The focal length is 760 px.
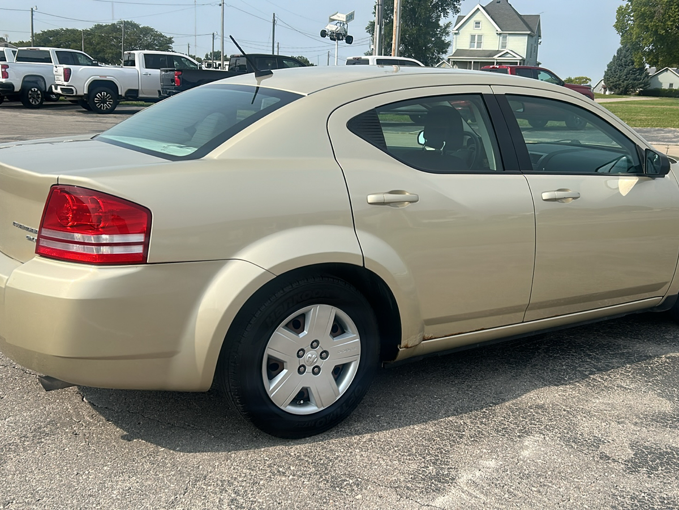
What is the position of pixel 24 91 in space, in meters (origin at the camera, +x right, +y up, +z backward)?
(-10.33, 5.36, -25.45)

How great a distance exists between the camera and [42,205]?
9.65 feet

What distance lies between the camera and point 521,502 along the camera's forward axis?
2808 mm

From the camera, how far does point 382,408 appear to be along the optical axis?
3.61m

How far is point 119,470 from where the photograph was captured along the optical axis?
9.88 feet

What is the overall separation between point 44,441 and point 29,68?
81.0 feet

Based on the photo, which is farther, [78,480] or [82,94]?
[82,94]

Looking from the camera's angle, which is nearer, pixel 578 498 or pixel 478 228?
pixel 578 498

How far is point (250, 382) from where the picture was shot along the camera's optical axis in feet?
10.1

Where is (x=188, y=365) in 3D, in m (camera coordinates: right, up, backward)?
(-0.59, -0.43, -2.98)

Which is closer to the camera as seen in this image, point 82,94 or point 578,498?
point 578,498

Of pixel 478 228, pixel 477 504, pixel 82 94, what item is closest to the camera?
pixel 477 504

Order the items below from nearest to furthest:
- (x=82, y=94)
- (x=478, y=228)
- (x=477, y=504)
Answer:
(x=477, y=504) < (x=478, y=228) < (x=82, y=94)

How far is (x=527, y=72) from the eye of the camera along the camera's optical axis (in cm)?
2585

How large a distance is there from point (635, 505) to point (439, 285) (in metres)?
1.24

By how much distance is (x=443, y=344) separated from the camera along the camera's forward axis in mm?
3649

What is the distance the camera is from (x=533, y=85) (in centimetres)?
399

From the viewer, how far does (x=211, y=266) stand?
9.52ft

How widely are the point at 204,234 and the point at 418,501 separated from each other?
50.4 inches

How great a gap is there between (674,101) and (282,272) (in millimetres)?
60260

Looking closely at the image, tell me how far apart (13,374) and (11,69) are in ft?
77.0

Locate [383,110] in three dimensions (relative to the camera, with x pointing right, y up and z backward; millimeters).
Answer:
(205, 664, -3465)

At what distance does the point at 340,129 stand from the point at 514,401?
5.20ft
